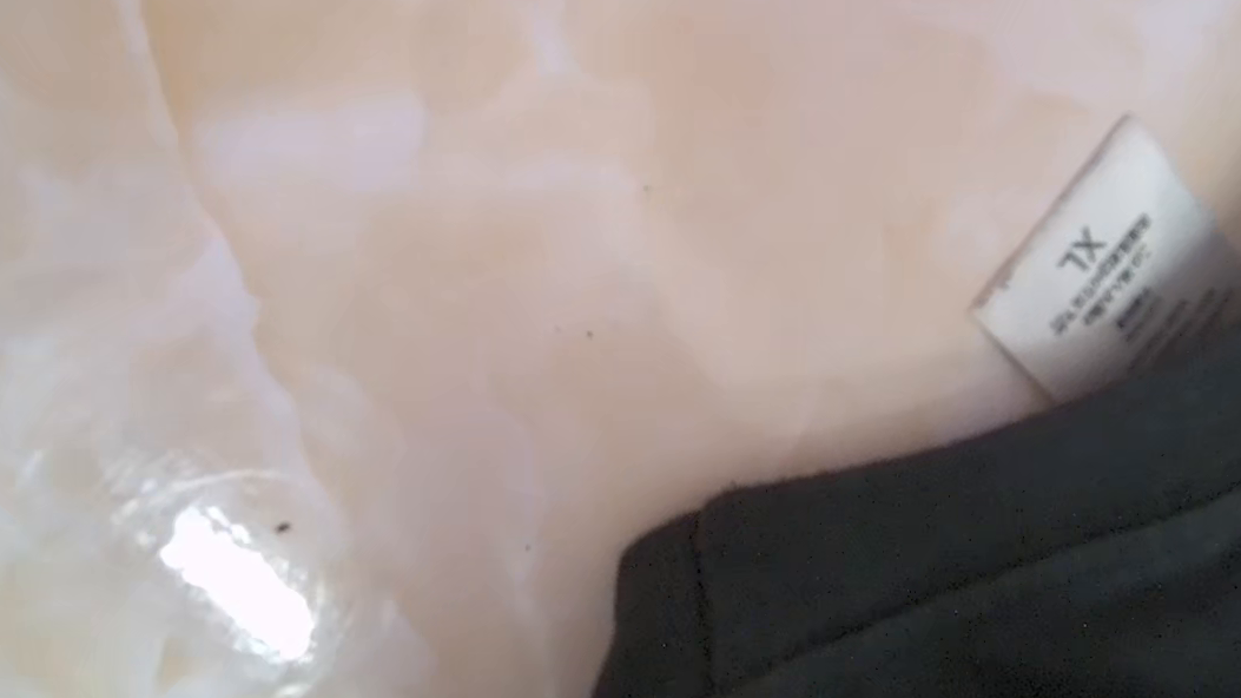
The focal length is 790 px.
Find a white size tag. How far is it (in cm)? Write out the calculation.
Location: (1117, 256)
Edges: (1003, 354), (1201, 202)
Size in the image = sqrt((1201 - 1003)**2 + (354 - 202)**2) = 250 px
Physical size ~ 3.1 cm
Distance from the camera = focal length * physical size / size in the image = 790 * 3.1 / 250 = 9.8 cm
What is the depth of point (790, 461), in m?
0.100
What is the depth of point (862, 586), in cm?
9.4
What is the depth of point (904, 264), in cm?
9.8
